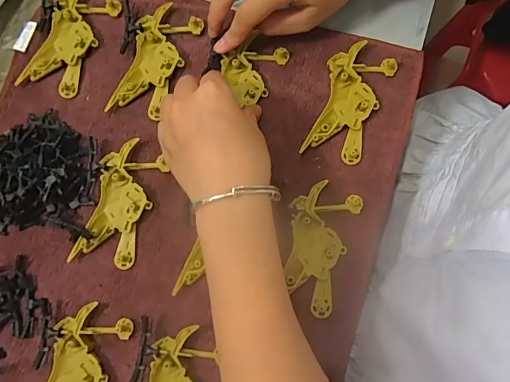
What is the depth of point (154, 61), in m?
0.34
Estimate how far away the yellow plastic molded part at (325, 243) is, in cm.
31.0
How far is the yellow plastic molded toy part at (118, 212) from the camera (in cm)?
32.0
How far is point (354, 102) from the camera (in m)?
0.33
